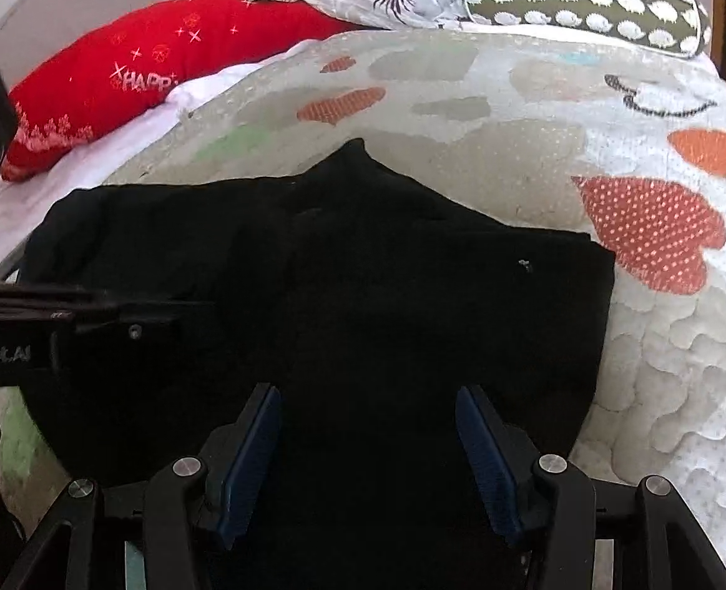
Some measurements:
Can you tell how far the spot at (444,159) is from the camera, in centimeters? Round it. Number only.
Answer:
23
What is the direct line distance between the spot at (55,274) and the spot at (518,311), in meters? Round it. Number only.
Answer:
0.31
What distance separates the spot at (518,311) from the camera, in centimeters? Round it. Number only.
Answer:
13
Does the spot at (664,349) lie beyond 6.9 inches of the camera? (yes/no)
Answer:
No.
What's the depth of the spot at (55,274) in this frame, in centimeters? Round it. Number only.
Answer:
22
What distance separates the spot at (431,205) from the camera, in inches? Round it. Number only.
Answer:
7
